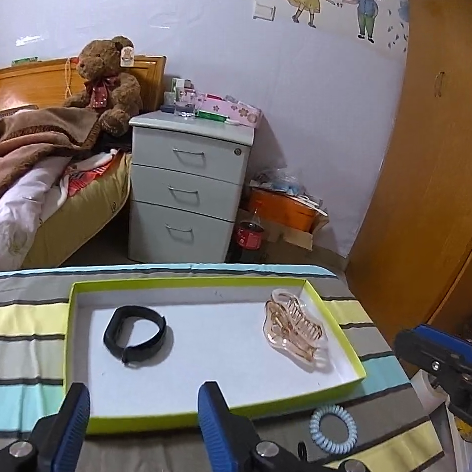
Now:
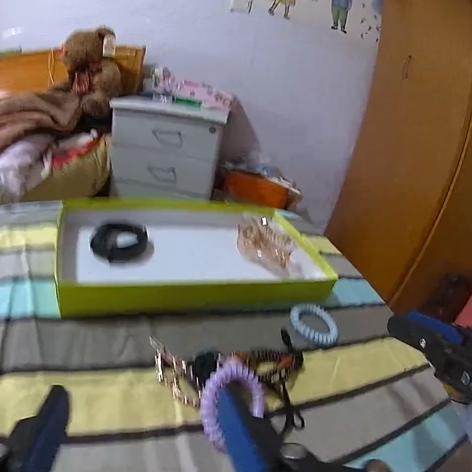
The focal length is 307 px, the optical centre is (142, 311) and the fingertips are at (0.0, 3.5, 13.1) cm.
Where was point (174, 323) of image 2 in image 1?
[189, 442]
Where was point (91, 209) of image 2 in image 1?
[105, 287]
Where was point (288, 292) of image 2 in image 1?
[311, 398]
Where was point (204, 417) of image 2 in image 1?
out of view
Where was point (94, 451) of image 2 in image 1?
out of view
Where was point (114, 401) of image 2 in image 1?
out of view
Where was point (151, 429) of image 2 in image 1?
out of view
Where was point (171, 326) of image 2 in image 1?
[186, 445]
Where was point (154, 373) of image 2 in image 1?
out of view
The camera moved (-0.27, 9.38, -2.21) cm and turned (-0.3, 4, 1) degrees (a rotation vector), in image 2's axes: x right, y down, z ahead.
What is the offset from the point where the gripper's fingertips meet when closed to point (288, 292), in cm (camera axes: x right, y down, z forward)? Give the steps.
In image 1: (311, 398)
Lens distortion: too large to triangulate
Depth: about 27.1 cm
Right of the camera: about 14.0 cm
Down from the camera: about -1.8 cm
From the fingertips = (right, down, depth) - fingertips = (14.0, -1.8, 27.1) - (0.0, 3.5, 13.1) = (14.0, -5.3, 14.0) cm
Between the fingers? no
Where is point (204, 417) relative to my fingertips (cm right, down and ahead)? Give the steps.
In image 1: out of view, so can't triangulate
Depth: about 17.1 cm
Right of the camera: about 3.7 cm
Down from the camera: about 6.2 cm
From the fingertips = (right, down, depth) - fingertips = (3.7, 6.2, 17.1) - (0.0, 3.5, 13.1) = (3.7, 2.7, 4.0) cm
Between the fingers? no
